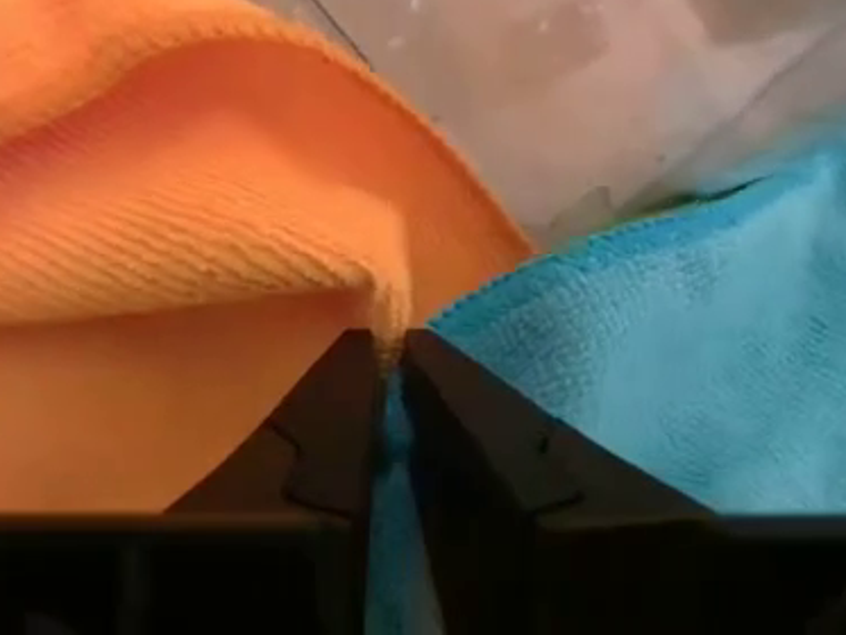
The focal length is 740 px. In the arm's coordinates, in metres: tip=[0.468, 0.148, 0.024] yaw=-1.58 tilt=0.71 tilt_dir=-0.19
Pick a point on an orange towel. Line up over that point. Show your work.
Orange towel: pixel (23, 196)
Going straight down, the gripper lands at: (353, 384)
Gap right in the image ≈ -0.057 m
Gap up in the image ≈ 0.024 m
Image right, in the arm's axes = (cos(yaw), sin(yaw)) = (cos(-1.58), sin(-1.58)) = (-0.009, -1.000)
Image up, in the arm's axes = (-sin(yaw), cos(yaw)) = (1.000, -0.009)
Move = gap right × image right + gap up × image up = -0.057 × (-0.009, -1.000) + 0.024 × (1.000, -0.009) = (0.025, 0.057) m
Goal = tip + move = (0.468, 0.148) + (0.025, 0.057) = (0.493, 0.205) m
Length of the move = √(0.025² + 0.057²) = 0.062 m
Already lined up (within 0.02 m)? 0.062 ≥ 0.02, so no
